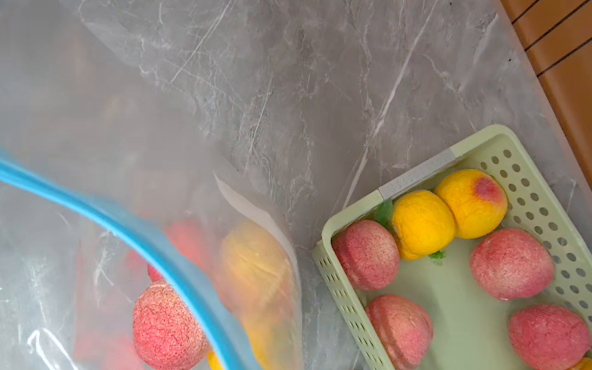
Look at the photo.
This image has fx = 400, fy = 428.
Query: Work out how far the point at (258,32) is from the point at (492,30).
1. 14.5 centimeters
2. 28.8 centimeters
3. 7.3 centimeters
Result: 2
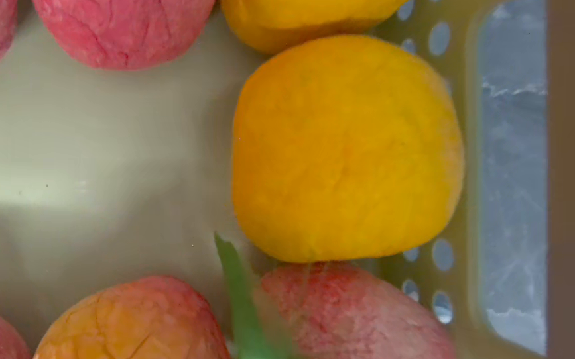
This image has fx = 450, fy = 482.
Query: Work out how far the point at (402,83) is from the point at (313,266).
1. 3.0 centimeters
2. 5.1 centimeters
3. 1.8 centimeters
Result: 2
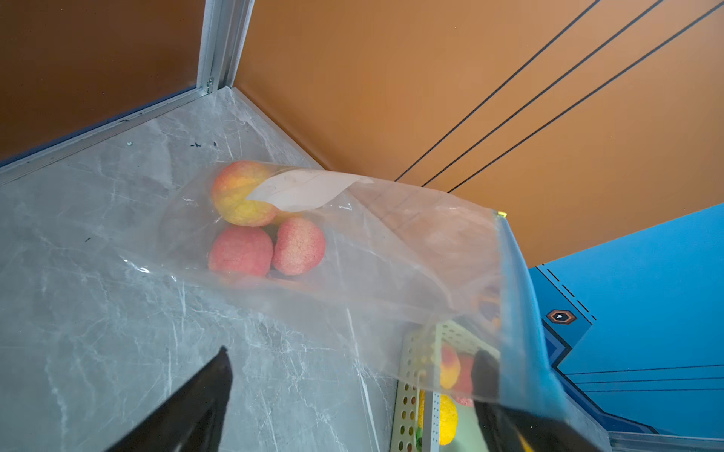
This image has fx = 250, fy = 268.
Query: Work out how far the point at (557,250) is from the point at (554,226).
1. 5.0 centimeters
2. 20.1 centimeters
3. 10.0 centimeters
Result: 1
